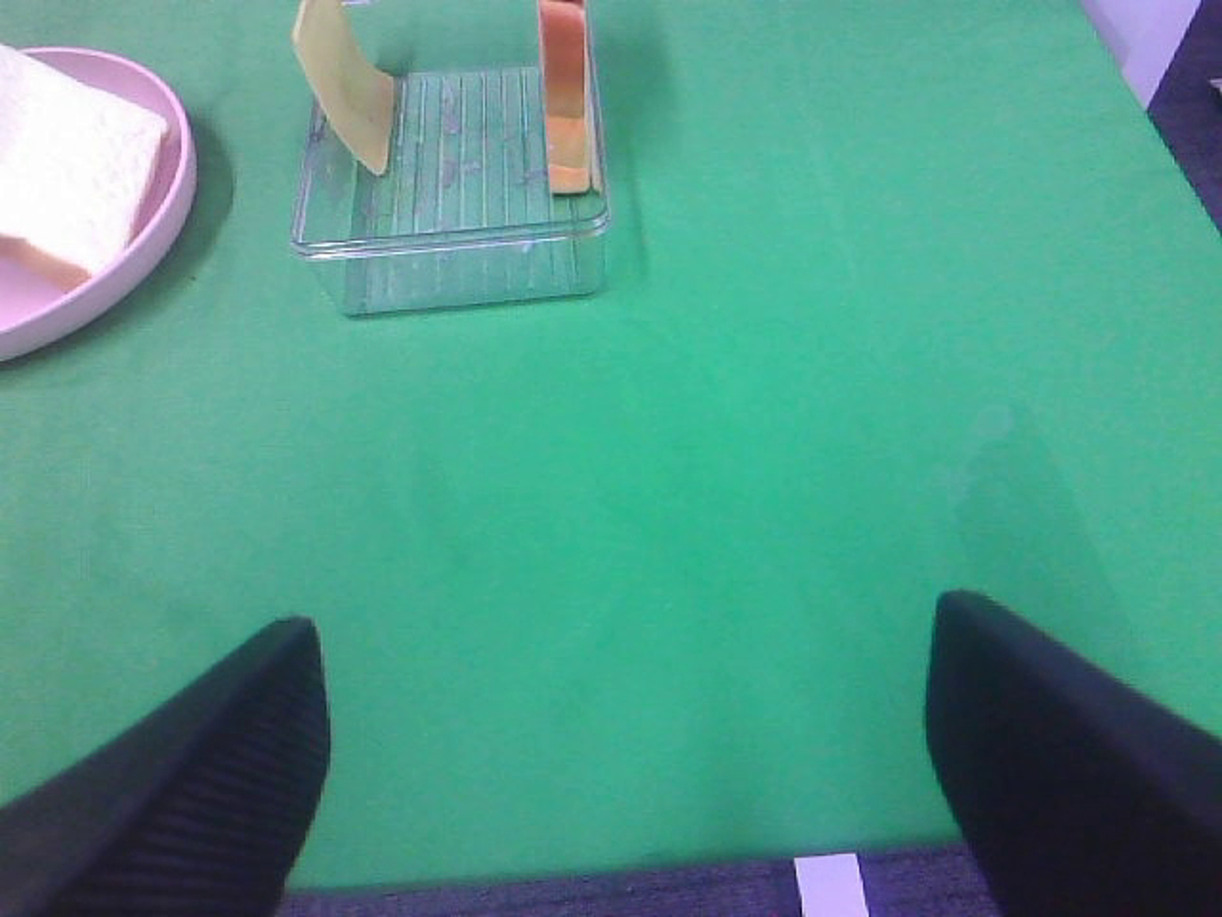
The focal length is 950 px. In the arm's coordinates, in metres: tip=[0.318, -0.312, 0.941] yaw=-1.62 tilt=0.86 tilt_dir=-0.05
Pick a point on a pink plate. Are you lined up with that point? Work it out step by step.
Pink plate: at (41, 314)
Spot straight below the gripper: (596, 839)
Gap right in the picture ~ -0.231 m
Gap up in the picture ~ 0.204 m
Picture right, in the arm's axes = (cos(yaw), sin(yaw)) = (cos(-1.62), sin(-1.62)) = (-0.049, -0.999)
Picture up, in the arm's axes = (-sin(yaw), cos(yaw)) = (0.999, -0.049)
Move = gap right * picture right + gap up * picture up = -0.231 * (-0.049, -0.999) + 0.204 * (0.999, -0.049) = (0.215, 0.221) m
Target = tip + move = (0.318, -0.312) + (0.215, 0.221) = (0.533, -0.091) m
Length of the move = sqrt(0.215**2 + 0.221**2) = 0.308 m
Lined up (within 0.02 m)? 0.308 >= 0.02, so no
